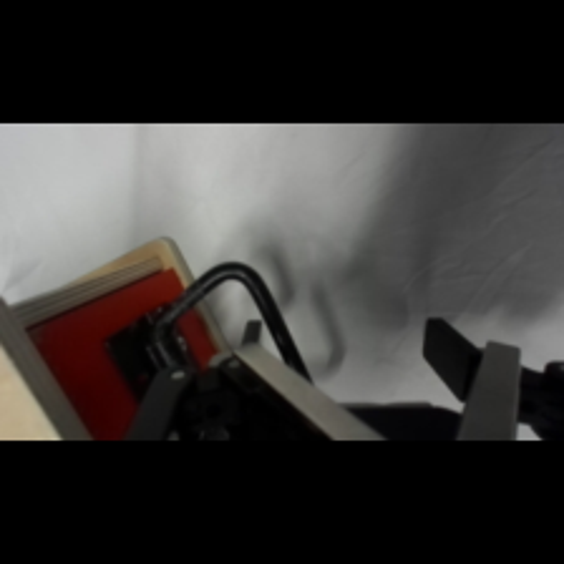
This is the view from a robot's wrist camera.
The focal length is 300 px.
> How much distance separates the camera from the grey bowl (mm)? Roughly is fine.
I can't answer that: there isn't a grey bowl in the photo.
